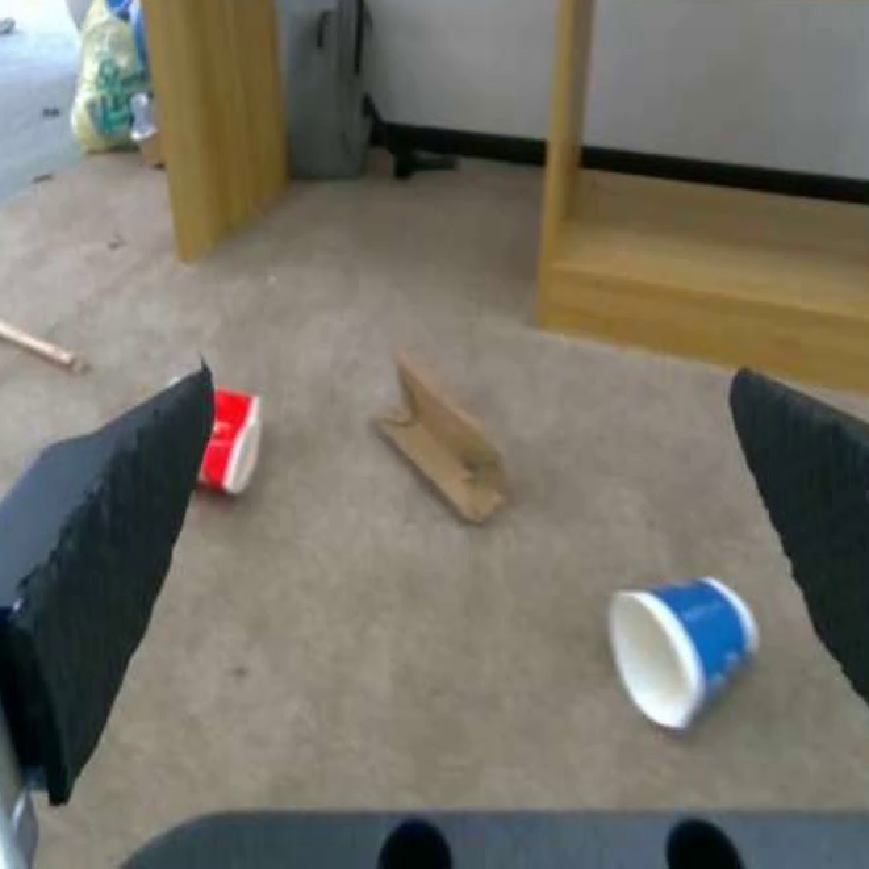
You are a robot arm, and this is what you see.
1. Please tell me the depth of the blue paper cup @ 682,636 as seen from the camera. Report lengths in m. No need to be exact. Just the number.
0.53
